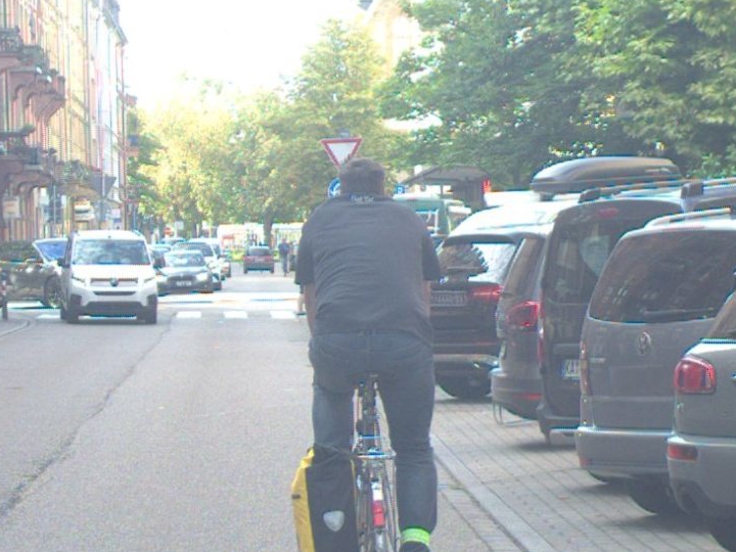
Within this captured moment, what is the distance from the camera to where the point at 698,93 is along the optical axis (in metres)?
56.1

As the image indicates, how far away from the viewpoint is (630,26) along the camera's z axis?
56627mm

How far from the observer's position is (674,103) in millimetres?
62399

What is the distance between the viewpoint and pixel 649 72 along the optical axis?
61.9 m

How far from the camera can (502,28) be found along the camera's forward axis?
246ft

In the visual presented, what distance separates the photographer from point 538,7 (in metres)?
67.6
